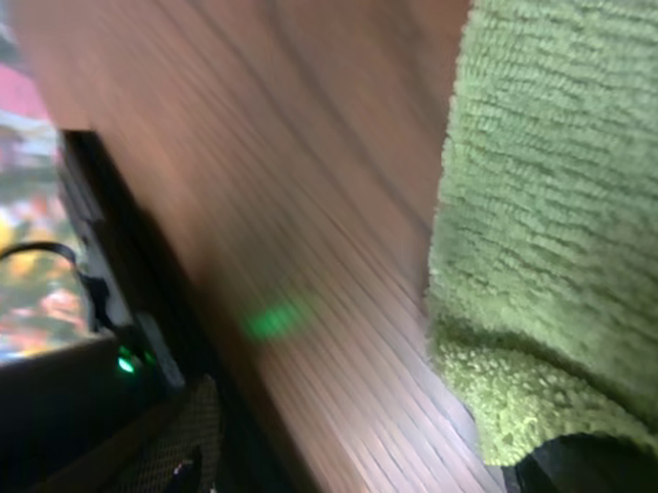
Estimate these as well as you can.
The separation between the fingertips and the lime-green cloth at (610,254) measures 59 mm.
